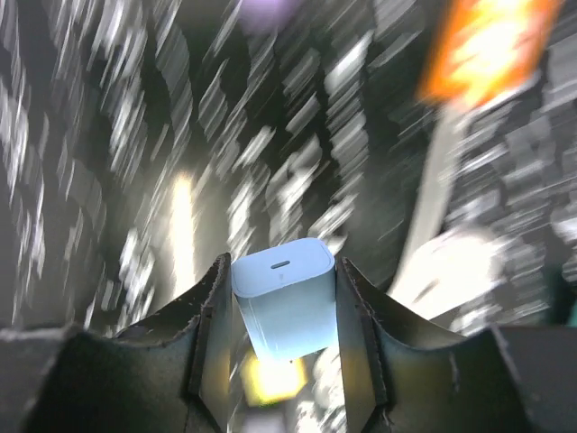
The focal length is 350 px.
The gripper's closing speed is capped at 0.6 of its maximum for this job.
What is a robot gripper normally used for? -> It is used for grasping, holding and moving objects.
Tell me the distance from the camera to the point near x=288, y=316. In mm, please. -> around 138 mm
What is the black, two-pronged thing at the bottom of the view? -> A gripper
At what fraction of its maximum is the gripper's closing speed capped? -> It is capped at 0.6 of its maximum.
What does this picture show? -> A black two-fingered gripper holds a light-blue object above a dark, motion-blurred surface with pale marks and a few colourful items.
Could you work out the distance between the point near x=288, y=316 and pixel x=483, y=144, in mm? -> around 236 mm
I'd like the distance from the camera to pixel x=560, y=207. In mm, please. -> around 290 mm
